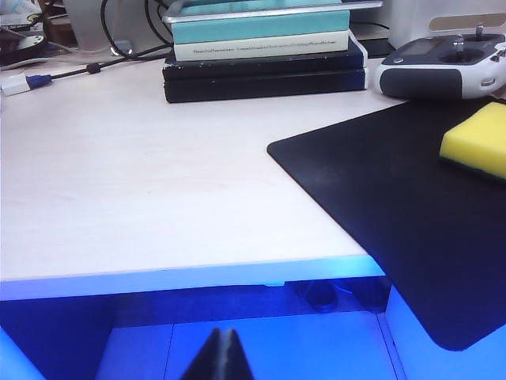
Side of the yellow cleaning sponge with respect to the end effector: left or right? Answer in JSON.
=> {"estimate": "right"}
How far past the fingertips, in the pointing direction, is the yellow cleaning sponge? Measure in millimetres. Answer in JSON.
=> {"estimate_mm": 237}
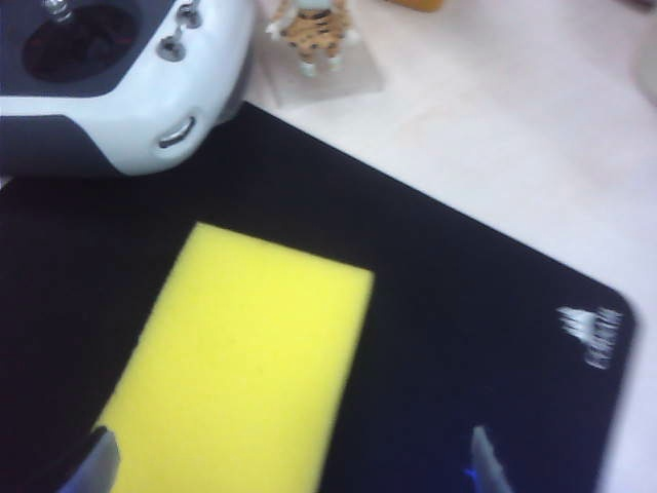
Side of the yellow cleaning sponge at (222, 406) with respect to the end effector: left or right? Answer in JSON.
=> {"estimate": "left"}
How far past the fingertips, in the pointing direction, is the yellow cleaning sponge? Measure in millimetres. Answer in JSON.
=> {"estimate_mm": 34}
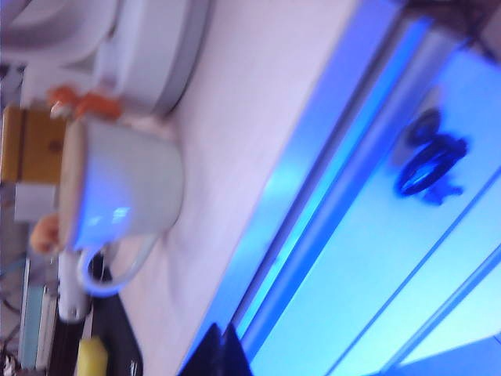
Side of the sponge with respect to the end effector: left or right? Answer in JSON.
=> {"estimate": "left"}
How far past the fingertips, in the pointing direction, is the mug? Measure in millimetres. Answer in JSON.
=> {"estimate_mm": 147}
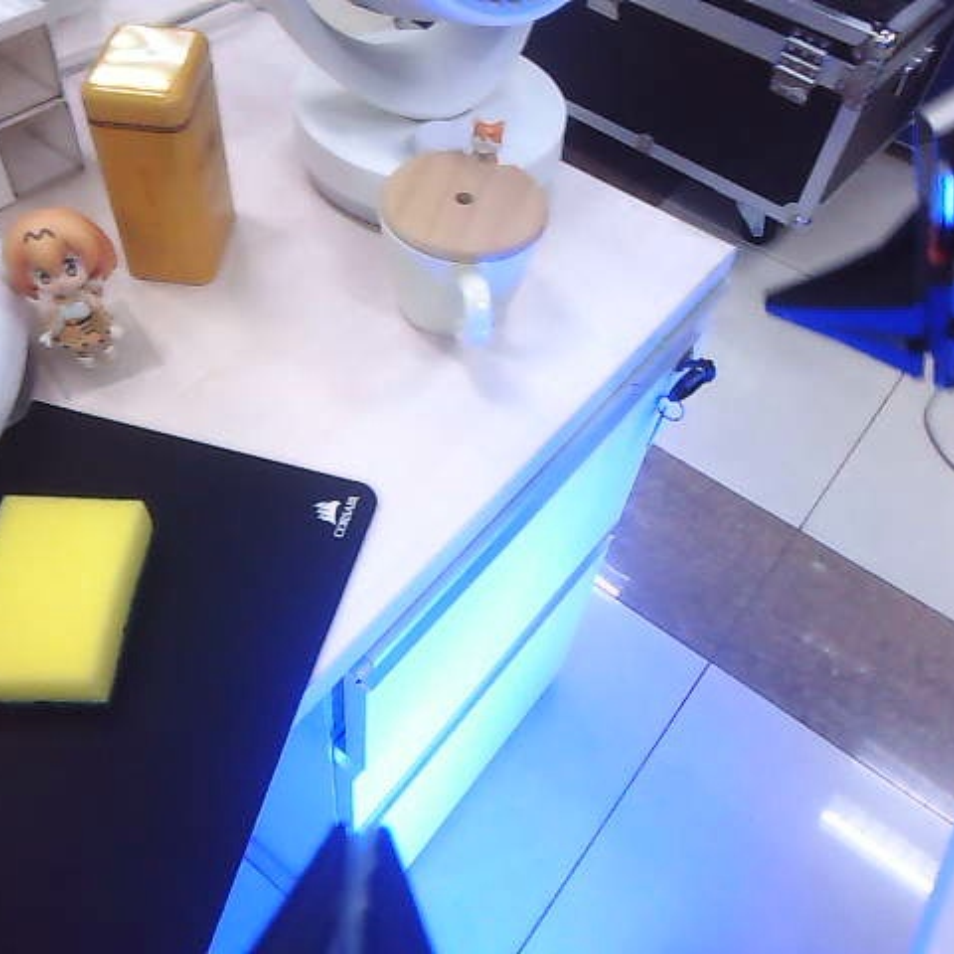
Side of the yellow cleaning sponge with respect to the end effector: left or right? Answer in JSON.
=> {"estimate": "left"}
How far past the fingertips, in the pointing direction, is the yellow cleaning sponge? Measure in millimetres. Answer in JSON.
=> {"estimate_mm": 256}
